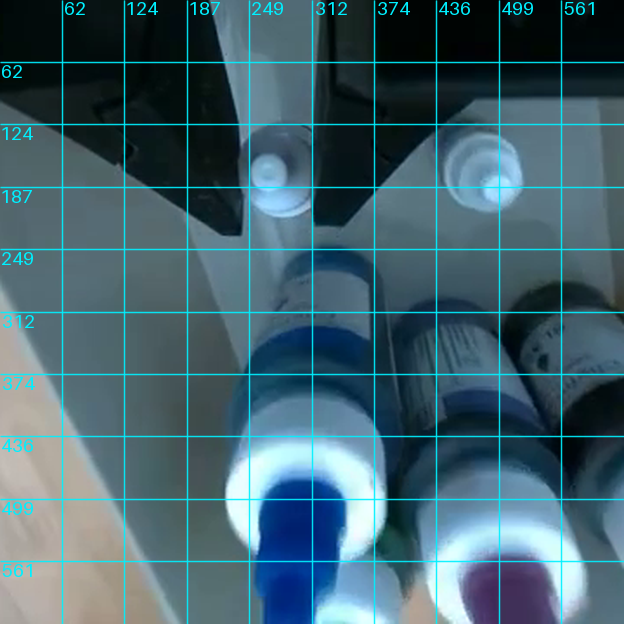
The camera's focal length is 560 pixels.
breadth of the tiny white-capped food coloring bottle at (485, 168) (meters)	0.020
